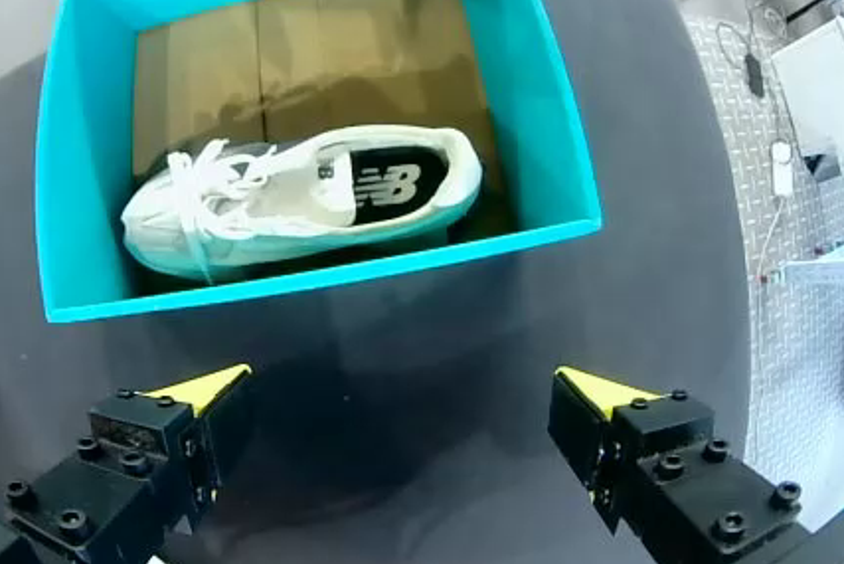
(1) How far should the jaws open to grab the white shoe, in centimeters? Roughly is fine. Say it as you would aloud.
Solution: eight centimetres
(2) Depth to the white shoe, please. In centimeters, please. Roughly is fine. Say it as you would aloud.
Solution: twenty-six centimetres
